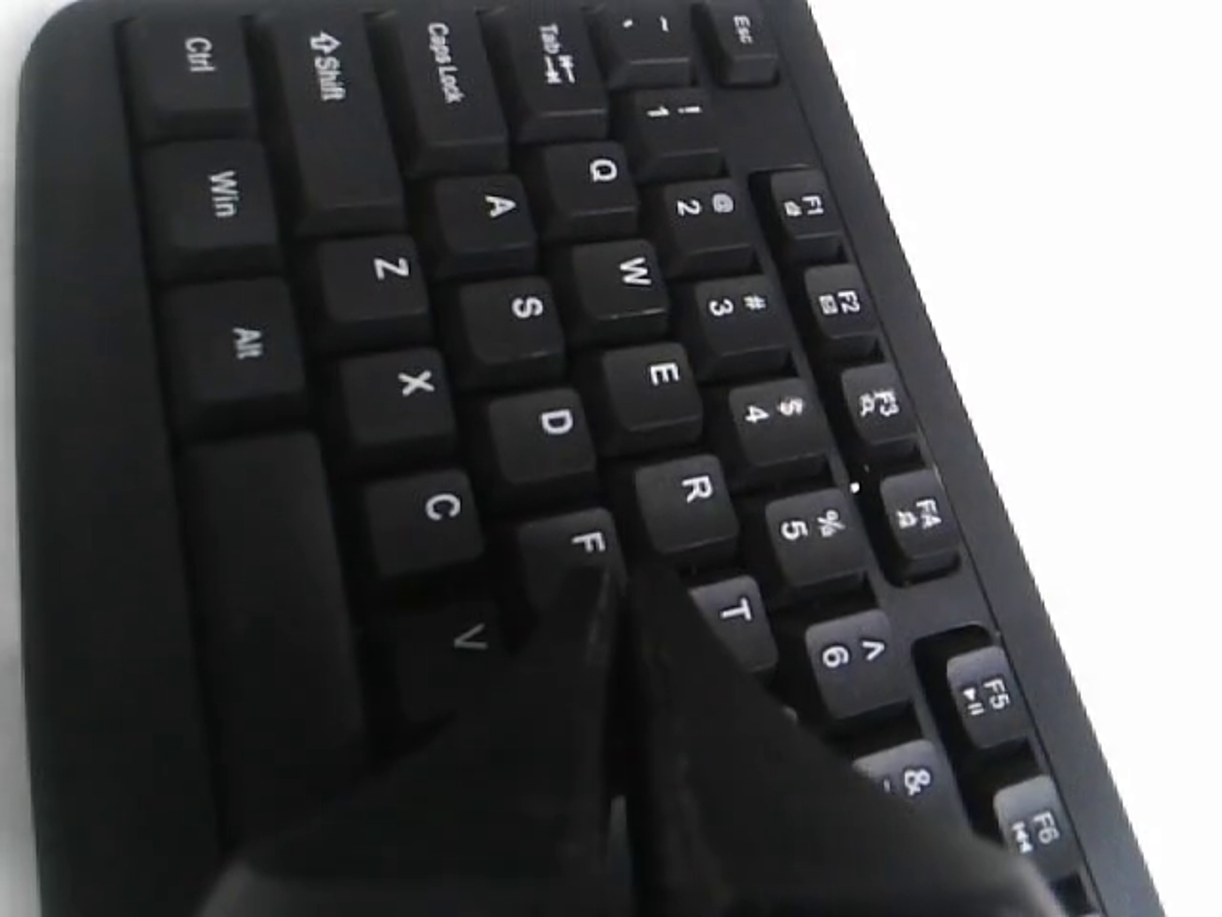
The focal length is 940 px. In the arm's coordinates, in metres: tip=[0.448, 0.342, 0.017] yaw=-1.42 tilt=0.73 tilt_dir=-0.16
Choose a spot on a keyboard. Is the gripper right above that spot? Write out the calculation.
Keyboard: pixel (430, 306)
Going straight down, the gripper lands at: (599, 689)
Gap right in the image ~ -0.027 m
Gap up in the image ~ 0.057 m
Image right, in the arm's axes = (cos(yaw), sin(yaw)) = (cos(-1.42), sin(-1.42)) = (0.150, -0.989)
Image up, in the arm's axes = (-sin(yaw), cos(yaw)) = (0.989, 0.150)
Move = gap right * image right + gap up * image up = -0.027 * (0.150, -0.989) + 0.057 * (0.989, 0.150) = (0.052, 0.035) m
New position = tip + move = (0.448, 0.342) + (0.052, 0.035) = (0.500, 0.377) m
Length of the move = sqrt(0.052**2 + 0.035**2) = 0.063 m
Lined up (within 0.02 m)? 0.063 >= 0.02, so no
